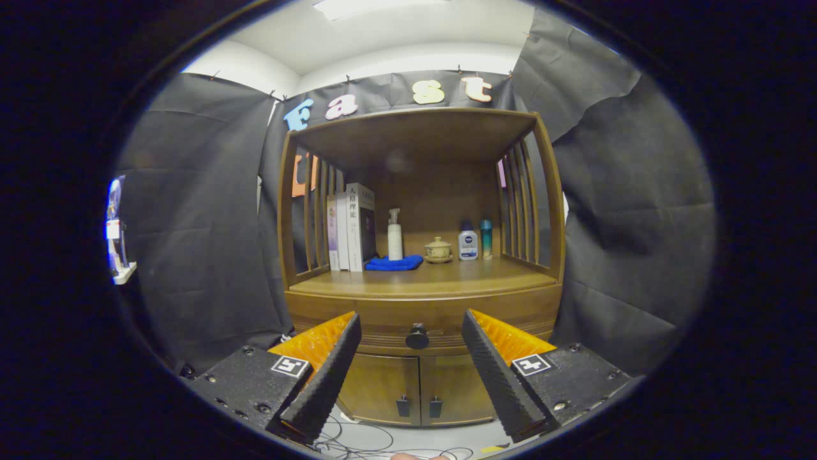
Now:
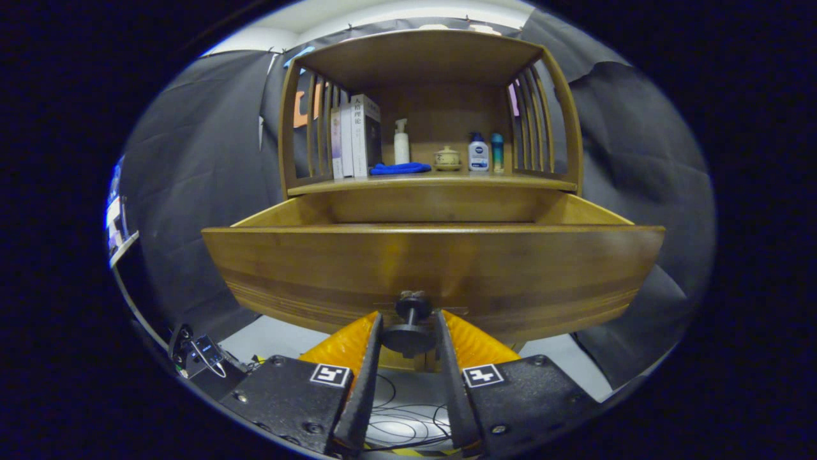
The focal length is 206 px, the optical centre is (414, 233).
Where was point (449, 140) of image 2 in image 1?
[440, 228]
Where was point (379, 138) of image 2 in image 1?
[373, 227]
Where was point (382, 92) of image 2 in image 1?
[376, 174]
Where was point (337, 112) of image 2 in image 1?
[333, 201]
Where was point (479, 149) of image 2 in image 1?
[468, 239]
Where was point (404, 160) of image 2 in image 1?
[398, 253]
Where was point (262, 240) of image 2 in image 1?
hidden
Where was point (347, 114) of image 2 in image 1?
[343, 205]
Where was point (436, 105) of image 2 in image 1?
[428, 191]
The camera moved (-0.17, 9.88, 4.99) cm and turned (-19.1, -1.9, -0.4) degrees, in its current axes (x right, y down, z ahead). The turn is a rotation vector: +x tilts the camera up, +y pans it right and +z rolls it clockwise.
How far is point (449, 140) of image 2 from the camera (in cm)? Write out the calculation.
Match in image 1: (440, 228)
Lens distortion: too large to triangulate
Depth by eye ≈ 56.9 cm
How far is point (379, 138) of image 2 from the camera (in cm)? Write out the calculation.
Match in image 1: (373, 227)
Lens distortion: too large to triangulate
Depth by eye ≈ 57.2 cm
